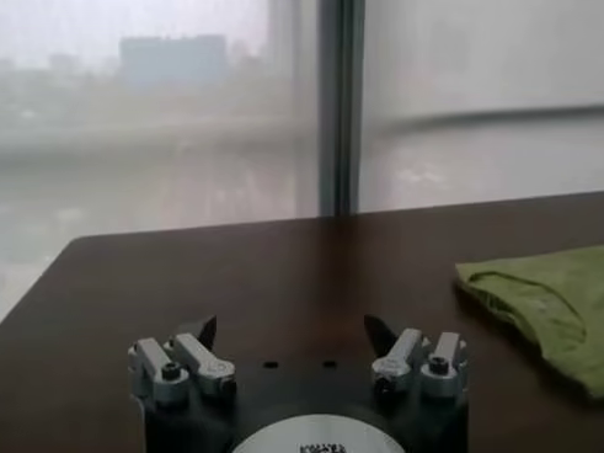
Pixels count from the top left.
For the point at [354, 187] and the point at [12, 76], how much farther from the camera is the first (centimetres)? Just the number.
22.6
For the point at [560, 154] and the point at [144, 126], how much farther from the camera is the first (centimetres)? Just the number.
17.4
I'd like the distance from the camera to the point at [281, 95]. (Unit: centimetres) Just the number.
85.7
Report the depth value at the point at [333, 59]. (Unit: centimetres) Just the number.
85.7
